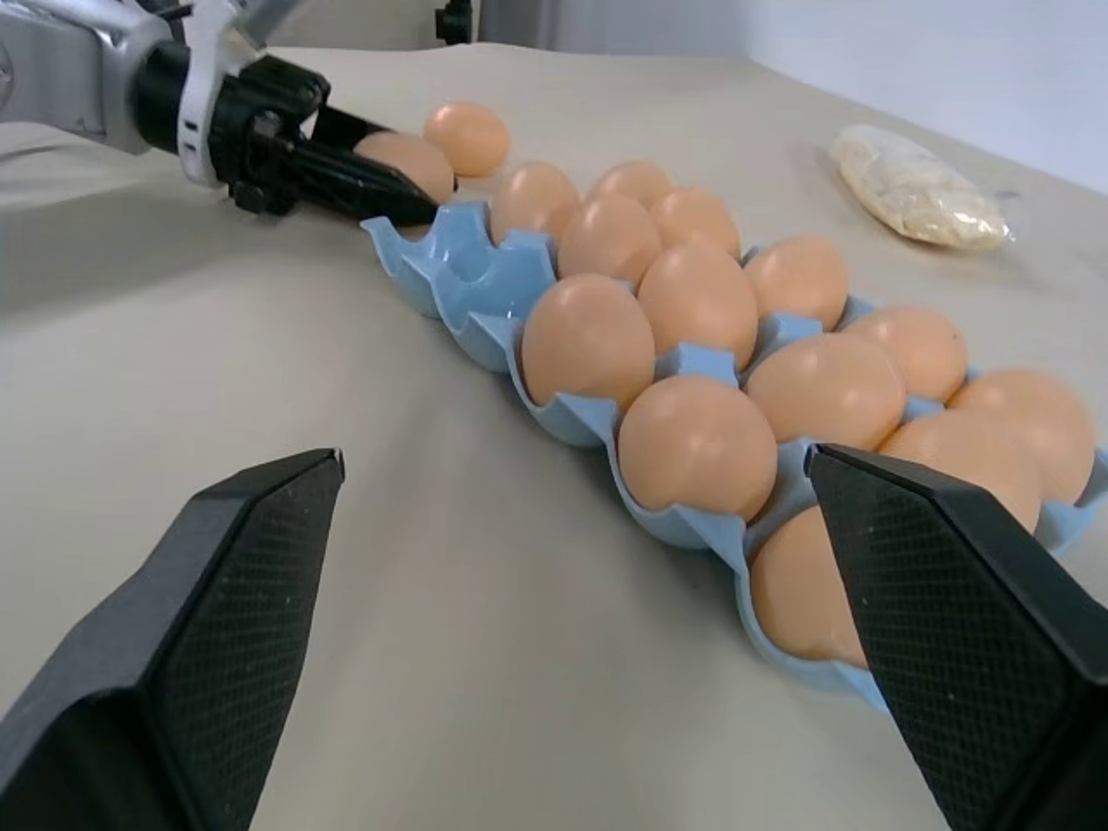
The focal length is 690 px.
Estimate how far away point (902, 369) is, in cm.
22.3
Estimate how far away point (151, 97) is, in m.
0.29
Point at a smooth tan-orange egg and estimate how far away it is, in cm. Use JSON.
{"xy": [586, 345], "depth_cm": 20.0}
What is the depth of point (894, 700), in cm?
8.0
